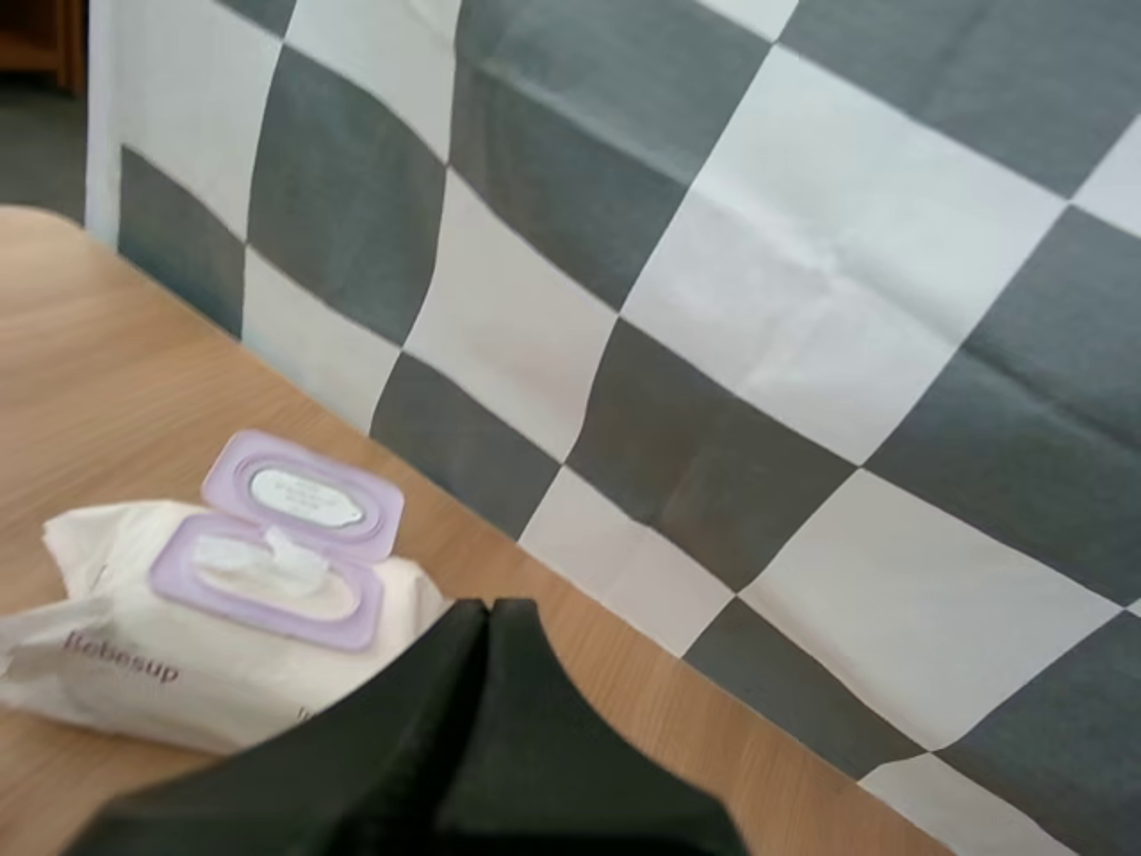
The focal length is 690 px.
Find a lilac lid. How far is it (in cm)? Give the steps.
Position in the image: (268, 480)
Edges: (217, 462), (396, 528)
Apparent span = √((396 − 217)² + (528 − 462)²) = 191 px
Physical span ≈ 10.9 cm
Distance = focal length × physical span ÷ apparent span = 690 × 10.9 ÷ 191 = 39.4 cm
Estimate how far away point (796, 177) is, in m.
0.34
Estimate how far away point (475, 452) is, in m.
0.55
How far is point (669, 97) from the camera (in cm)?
35.0
